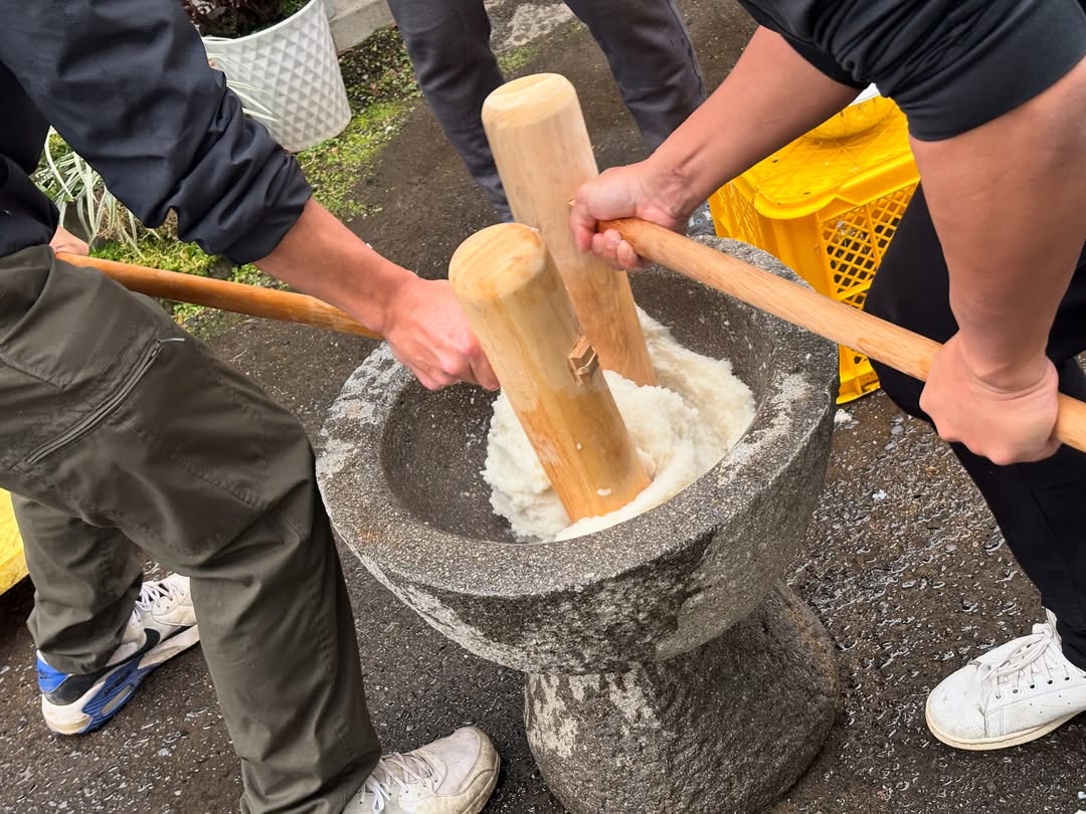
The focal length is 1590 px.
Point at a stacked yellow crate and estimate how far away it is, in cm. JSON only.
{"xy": [829, 209], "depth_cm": 197.1}
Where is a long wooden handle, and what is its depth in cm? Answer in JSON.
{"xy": [224, 295], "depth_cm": 163.9}
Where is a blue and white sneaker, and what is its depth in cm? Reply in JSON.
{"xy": [126, 663], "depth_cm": 214.7}
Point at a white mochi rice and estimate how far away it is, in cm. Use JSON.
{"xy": [656, 433], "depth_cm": 165.8}
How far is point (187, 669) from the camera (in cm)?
218.6
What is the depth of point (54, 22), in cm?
142.4
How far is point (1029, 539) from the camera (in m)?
1.558
